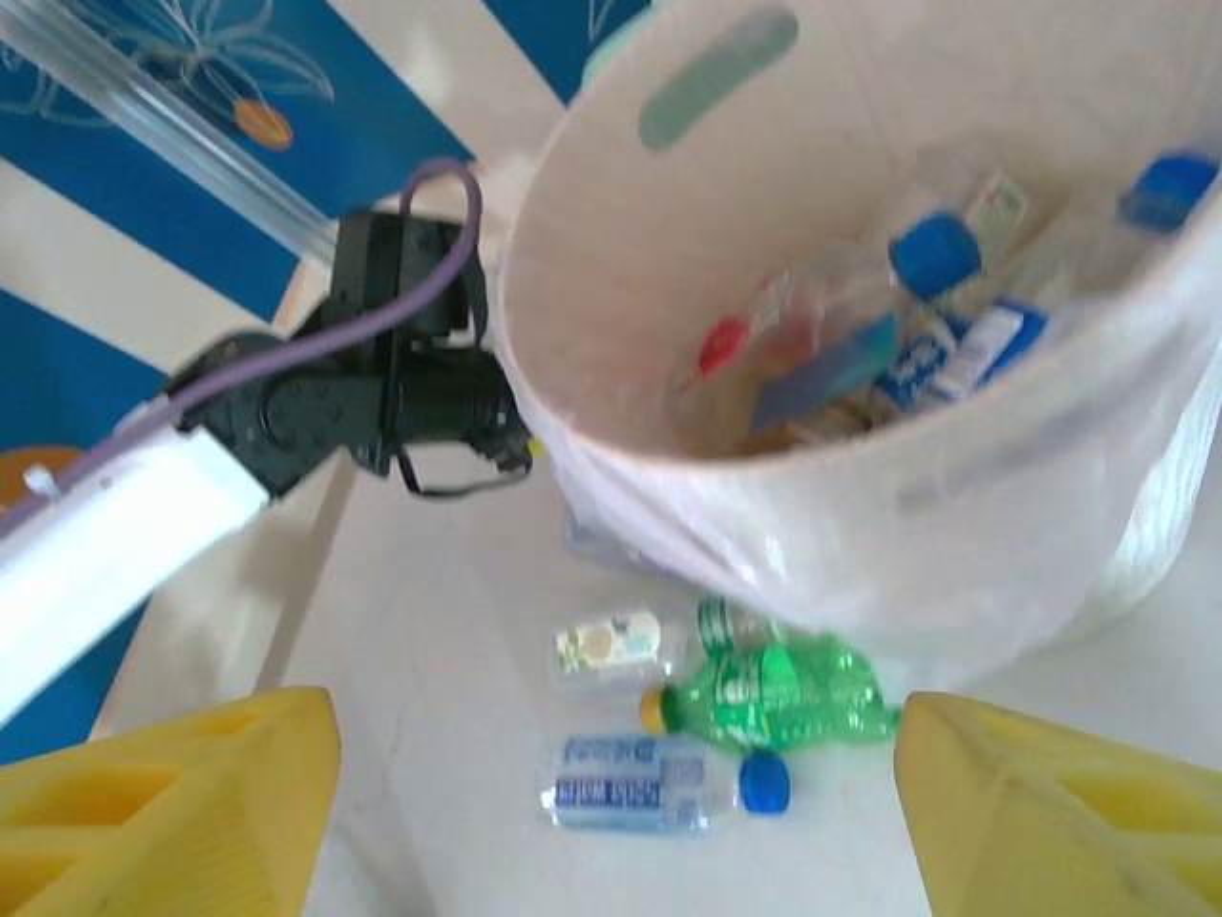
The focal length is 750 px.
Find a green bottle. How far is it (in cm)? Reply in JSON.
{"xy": [804, 692], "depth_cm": 41.2}
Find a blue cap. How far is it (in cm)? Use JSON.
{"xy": [936, 256], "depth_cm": 29.6}
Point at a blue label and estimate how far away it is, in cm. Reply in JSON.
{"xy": [638, 793], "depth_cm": 43.9}
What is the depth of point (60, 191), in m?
0.700
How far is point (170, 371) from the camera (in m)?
0.773
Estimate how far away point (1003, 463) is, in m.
0.190
